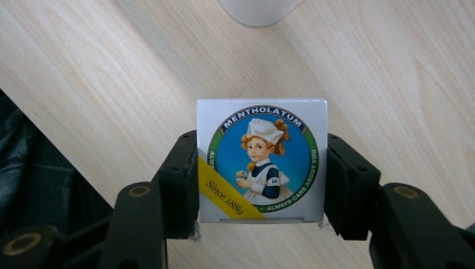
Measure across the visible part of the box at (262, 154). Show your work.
Actual span ≈ 4.4 cm
Edges: (262, 99), (262, 222)
Apparent span = 222 − 99 = 123 px
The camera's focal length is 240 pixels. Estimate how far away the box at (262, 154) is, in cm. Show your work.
Depth = focal length × actual span / apparent span = 240 × 4.4 / 123 = 8.6 cm
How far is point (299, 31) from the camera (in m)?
0.183
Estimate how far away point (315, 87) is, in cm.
18.9
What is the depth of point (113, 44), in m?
0.178
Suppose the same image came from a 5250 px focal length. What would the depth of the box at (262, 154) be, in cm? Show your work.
Depth = focal length × actual span / apparent span = 5250 × 4.4 / 123 = 187.8 cm
